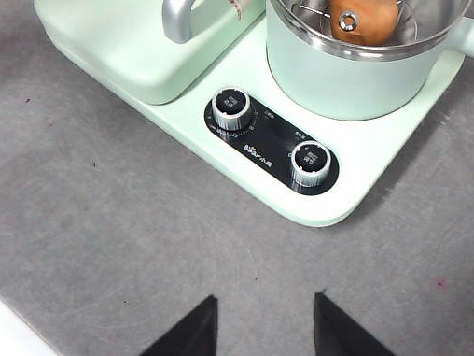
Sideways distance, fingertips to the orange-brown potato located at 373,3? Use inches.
right: 3.2 in
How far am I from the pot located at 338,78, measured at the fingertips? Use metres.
0.246 m
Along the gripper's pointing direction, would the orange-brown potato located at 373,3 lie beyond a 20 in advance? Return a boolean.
false
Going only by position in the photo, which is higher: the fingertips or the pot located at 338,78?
the pot located at 338,78
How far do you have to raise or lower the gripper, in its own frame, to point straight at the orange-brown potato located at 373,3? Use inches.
up: 3.9 in
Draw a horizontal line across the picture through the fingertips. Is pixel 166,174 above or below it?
above
